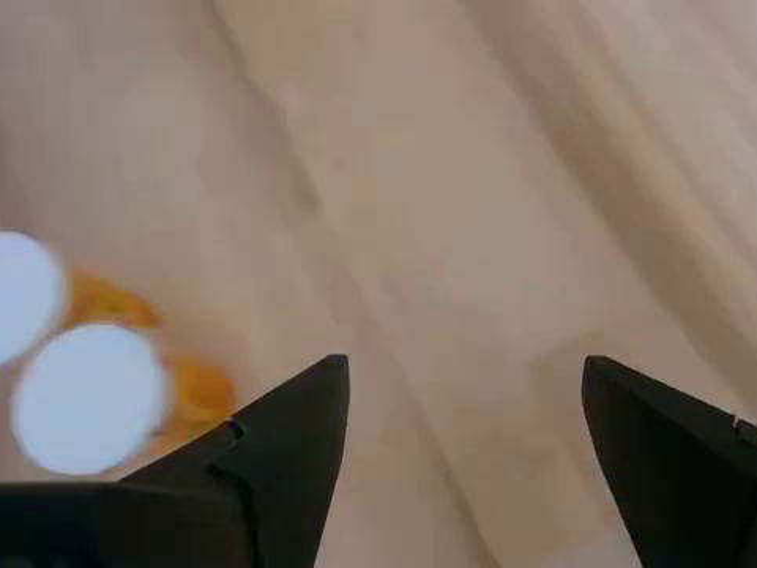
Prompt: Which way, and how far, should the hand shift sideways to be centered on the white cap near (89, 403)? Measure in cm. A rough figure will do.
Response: Left by 11 cm.

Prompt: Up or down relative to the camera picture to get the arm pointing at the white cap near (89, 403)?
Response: Down.

